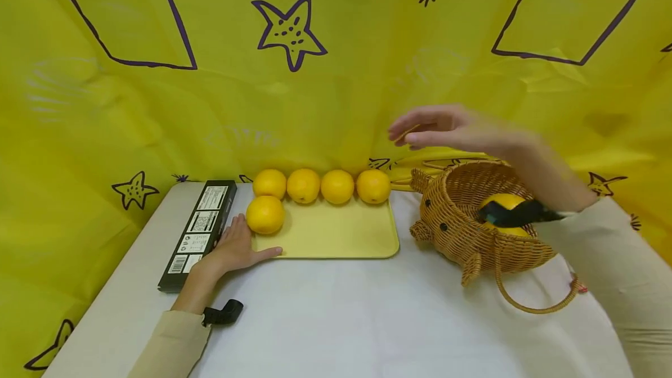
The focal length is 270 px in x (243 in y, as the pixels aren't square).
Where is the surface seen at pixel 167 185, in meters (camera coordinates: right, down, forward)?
(-0.426, -0.010, 0.664)

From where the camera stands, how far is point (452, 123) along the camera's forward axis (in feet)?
1.011

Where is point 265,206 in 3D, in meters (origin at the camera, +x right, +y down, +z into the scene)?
(-0.141, 0.039, 0.527)

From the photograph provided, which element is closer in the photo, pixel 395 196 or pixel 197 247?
pixel 197 247

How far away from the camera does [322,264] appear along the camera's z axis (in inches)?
19.92

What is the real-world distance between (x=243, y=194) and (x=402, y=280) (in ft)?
1.368

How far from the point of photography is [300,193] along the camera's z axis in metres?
0.584

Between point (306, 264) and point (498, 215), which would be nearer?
point (498, 215)

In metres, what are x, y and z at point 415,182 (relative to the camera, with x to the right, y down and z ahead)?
(0.173, -0.015, 0.582)

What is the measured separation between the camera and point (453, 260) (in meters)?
0.483

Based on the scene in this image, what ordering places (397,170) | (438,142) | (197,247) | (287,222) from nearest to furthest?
1. (438,142)
2. (197,247)
3. (287,222)
4. (397,170)

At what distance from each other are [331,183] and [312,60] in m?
0.280

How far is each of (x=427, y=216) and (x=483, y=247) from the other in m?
0.105

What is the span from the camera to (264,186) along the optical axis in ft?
1.923

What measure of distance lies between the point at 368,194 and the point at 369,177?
0.042 meters

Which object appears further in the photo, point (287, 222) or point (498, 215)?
point (287, 222)

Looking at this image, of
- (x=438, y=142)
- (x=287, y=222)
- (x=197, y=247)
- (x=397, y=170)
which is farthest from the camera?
(x=397, y=170)

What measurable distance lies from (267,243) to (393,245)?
254 millimetres

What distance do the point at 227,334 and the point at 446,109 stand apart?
0.478m

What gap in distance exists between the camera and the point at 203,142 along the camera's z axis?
0.559m

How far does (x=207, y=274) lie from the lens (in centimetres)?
41.0

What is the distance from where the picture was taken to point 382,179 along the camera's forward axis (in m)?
0.601

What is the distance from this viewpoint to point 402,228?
22.10 inches
